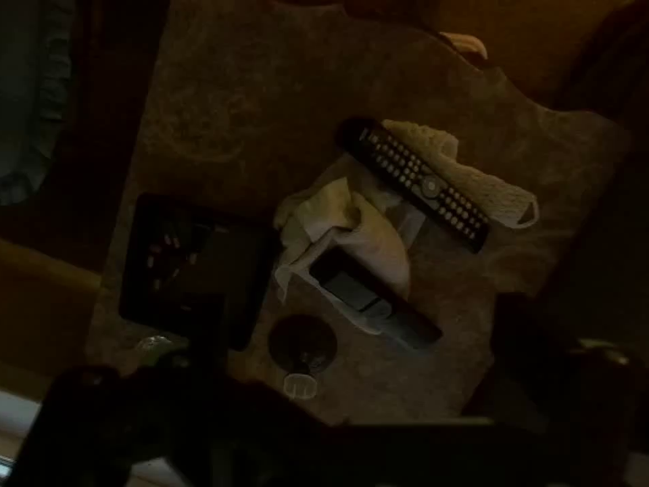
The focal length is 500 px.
Exceeds 0.8 inches in width: the black remote at (394, 163)? Answer: Yes
The black remote at (394, 163) — how long is it? Answer: 8.3 inches
